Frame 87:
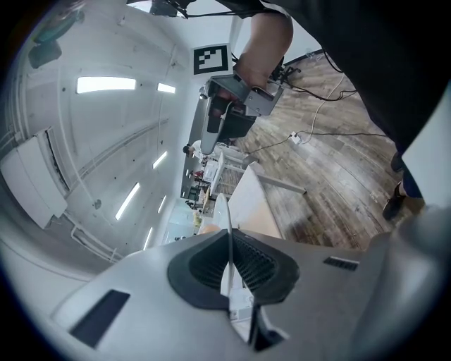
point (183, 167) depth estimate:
5.50 m
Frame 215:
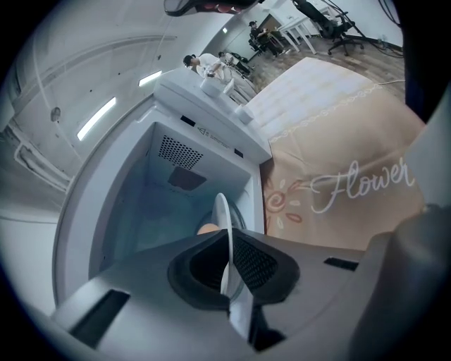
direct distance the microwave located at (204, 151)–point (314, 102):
0.28 m
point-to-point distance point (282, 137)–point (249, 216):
0.19 m
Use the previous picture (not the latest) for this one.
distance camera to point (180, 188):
5.68 m
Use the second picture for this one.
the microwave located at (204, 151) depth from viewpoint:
0.15 m
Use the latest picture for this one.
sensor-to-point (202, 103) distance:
0.13 m
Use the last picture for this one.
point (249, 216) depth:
0.16 m
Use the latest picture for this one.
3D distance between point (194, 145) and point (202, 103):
0.06 m
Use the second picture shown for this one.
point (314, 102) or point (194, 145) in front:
point (194, 145)
